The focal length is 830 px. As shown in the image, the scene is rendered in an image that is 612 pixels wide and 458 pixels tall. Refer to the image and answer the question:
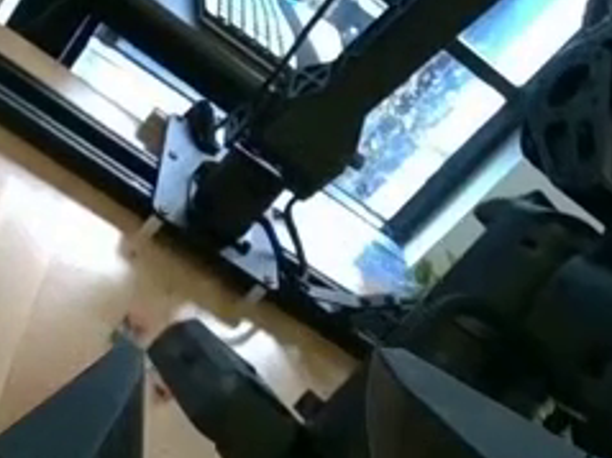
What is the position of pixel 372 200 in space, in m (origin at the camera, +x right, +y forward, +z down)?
(0.279, 3.761, -0.124)

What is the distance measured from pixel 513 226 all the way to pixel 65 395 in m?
0.243

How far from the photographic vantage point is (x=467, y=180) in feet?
11.764

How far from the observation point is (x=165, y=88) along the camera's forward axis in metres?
0.938

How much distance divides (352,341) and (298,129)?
0.694 feet

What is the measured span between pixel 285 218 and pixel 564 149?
47.8 centimetres

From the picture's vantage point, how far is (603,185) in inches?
10.67

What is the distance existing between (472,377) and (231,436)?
0.279ft

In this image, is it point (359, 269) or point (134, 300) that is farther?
point (359, 269)

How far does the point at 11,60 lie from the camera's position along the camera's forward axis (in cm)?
70.7

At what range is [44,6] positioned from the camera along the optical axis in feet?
2.989

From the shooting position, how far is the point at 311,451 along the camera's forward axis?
27.0cm

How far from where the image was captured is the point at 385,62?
588 mm

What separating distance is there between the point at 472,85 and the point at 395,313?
2940 millimetres

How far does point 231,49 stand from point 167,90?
0.087 meters

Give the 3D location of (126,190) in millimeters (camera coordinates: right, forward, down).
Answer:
(-145, 655, -31)

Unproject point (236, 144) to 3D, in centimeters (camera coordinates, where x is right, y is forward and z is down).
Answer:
(-5.7, 66.9, -6.8)

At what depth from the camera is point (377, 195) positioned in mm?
3752

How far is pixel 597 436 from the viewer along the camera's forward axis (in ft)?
0.785
